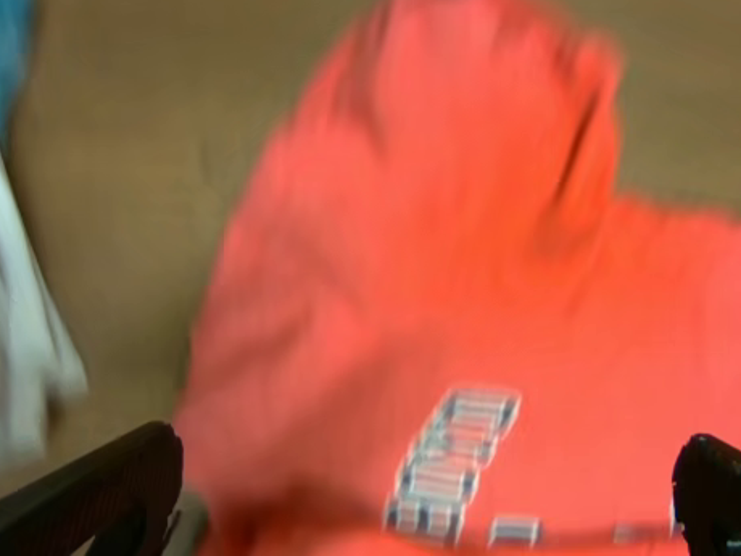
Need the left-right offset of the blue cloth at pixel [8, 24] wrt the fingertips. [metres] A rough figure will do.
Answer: Close to 0.21 metres left.
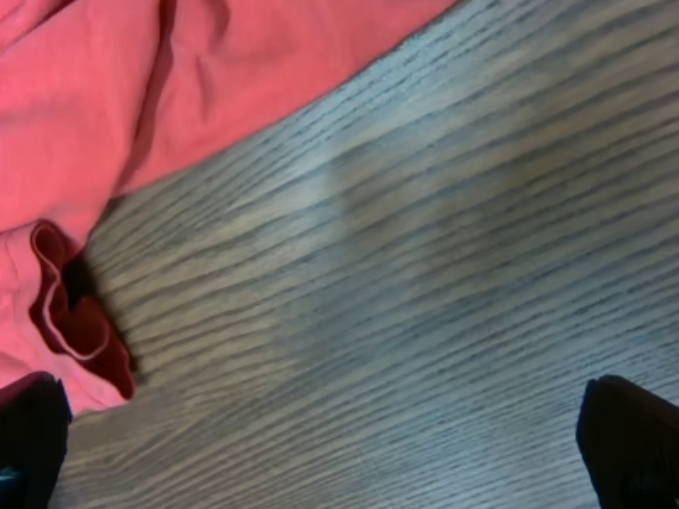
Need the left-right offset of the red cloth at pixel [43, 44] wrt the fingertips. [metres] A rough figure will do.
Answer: Close to 0.11 metres left.
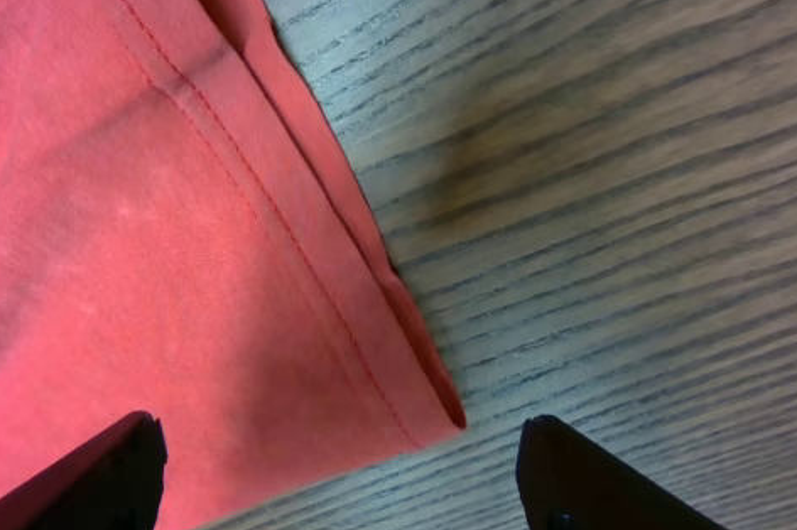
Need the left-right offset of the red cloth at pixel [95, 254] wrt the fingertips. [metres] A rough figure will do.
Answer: Close to 0.07 metres left.
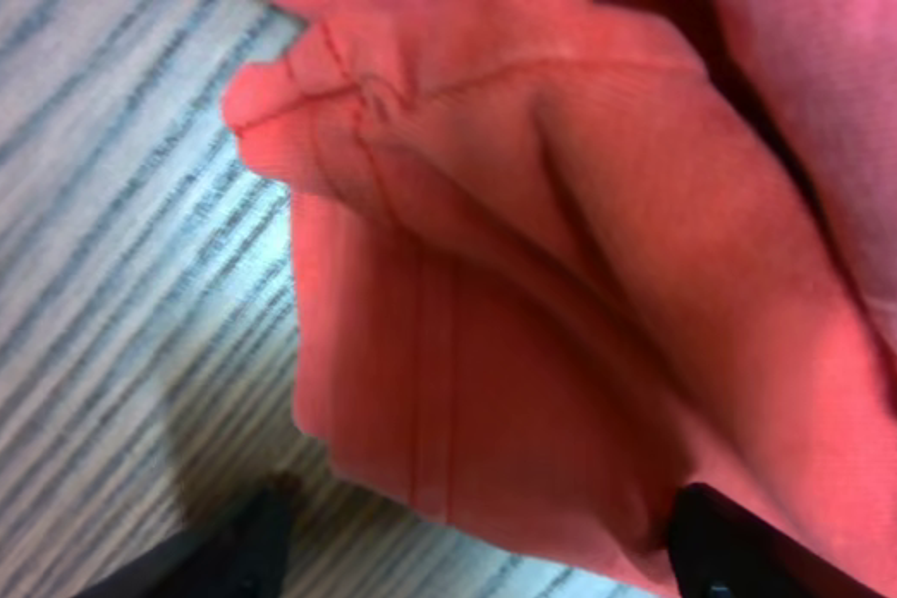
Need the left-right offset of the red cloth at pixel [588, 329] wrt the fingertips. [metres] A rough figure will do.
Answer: Close to 0.02 metres right.
